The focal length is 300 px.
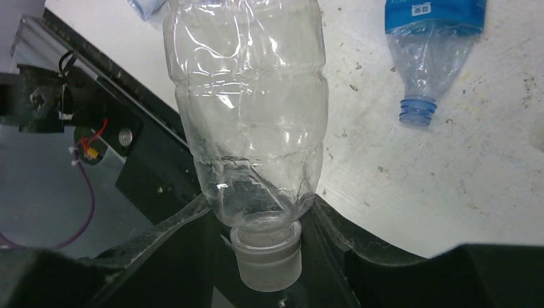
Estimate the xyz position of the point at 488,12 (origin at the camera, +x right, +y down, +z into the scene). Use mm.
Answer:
(207, -135, 289)

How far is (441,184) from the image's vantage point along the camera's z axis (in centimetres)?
31.0

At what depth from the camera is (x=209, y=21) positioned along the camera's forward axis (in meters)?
0.097

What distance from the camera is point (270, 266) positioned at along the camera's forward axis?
4.35 inches

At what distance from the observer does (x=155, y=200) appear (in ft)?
1.523

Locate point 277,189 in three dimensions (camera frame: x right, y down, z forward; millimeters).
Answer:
(2, 12, 103)

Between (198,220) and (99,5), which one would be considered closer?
(198,220)

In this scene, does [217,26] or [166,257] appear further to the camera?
[217,26]

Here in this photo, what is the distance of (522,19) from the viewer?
0.917 ft

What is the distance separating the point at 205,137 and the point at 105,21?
20.59 inches

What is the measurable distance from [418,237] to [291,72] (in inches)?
11.49

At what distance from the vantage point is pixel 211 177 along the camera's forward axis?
0.106 meters

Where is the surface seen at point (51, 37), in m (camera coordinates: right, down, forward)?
(-0.417, -0.220, 0.558)

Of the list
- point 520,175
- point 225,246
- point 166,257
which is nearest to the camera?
point 166,257

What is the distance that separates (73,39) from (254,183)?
602mm

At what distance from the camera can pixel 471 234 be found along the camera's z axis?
30.1cm

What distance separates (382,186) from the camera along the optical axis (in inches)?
13.13

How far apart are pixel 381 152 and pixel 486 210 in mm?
112

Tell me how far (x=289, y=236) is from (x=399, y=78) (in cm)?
27.3

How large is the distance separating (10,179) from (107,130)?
338mm

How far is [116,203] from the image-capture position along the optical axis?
50.0cm

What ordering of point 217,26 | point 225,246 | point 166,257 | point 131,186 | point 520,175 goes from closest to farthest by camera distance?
point 166,257 < point 217,26 < point 520,175 < point 225,246 < point 131,186
